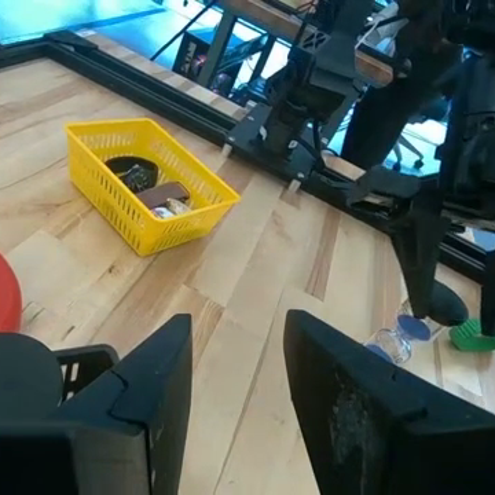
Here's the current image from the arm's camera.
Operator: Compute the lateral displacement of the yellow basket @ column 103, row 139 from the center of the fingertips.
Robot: Left 11.4 centimeters.
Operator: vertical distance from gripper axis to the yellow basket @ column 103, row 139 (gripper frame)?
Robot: Up 0.7 centimeters.
